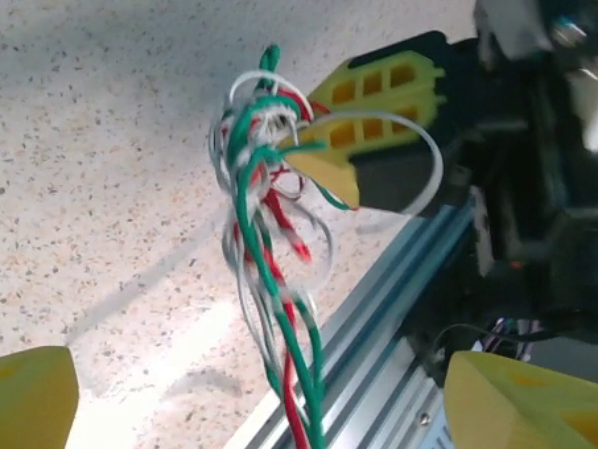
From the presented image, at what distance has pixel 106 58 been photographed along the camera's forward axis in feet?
0.897

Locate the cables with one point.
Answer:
(264,262)

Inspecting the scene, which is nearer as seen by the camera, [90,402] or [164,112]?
[90,402]

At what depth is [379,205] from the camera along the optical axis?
20.8cm

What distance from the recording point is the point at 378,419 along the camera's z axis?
0.390m

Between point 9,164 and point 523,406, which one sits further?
point 9,164

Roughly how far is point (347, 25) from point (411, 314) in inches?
9.37

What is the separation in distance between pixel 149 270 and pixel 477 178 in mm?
176

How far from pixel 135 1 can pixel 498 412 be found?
11.42 inches

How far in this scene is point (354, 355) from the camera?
1.251 ft

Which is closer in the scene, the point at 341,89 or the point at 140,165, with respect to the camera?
the point at 341,89

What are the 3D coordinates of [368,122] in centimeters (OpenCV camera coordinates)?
(2.6, -3.8, 19.2)

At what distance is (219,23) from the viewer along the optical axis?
1.072ft

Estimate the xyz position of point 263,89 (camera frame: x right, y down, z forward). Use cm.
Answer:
(-1.3, -4.7, 17.6)

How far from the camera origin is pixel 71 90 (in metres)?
0.259

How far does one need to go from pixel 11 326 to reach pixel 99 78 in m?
0.136

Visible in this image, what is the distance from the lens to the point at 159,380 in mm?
280

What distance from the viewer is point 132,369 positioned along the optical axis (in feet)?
0.888
